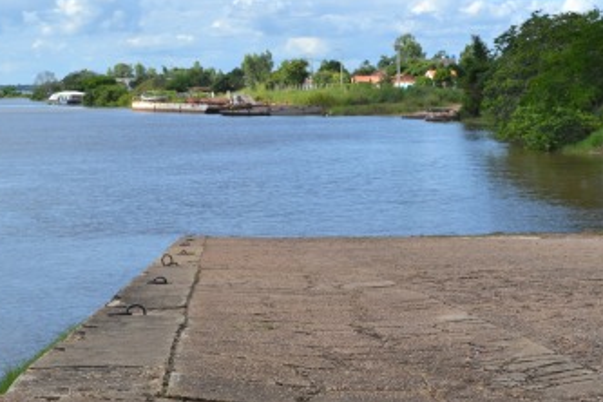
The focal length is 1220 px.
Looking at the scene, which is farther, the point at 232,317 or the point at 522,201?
the point at 522,201

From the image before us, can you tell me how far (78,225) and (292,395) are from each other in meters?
22.5

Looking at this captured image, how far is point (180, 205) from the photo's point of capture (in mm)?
34098

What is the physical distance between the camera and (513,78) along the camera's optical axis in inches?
3072

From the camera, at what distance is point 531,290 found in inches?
471

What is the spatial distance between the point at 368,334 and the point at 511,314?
1523 millimetres

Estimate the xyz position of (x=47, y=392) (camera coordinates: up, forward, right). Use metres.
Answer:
(-1.07, 6.95, -1.43)

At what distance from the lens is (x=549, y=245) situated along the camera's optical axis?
62.7ft

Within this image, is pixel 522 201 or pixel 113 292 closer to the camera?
pixel 113 292

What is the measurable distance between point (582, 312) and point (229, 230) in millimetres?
18043

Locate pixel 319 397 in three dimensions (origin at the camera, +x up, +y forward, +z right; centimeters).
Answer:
(-110, 685, 10)

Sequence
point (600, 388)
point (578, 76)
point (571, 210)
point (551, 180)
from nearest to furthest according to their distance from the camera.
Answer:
point (600, 388) < point (571, 210) < point (551, 180) < point (578, 76)

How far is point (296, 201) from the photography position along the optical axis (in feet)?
115

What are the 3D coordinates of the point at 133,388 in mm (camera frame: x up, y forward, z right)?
(-1069, 7034, -960)

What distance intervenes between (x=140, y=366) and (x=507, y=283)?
240 inches

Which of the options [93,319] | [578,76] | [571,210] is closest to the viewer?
[93,319]

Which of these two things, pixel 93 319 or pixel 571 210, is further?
pixel 571 210

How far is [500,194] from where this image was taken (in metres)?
36.4

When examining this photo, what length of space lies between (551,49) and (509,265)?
56406 millimetres

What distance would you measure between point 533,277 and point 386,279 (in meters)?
1.62

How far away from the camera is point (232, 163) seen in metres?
54.5

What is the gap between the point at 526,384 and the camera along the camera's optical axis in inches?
279

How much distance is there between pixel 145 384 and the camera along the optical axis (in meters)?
7.13
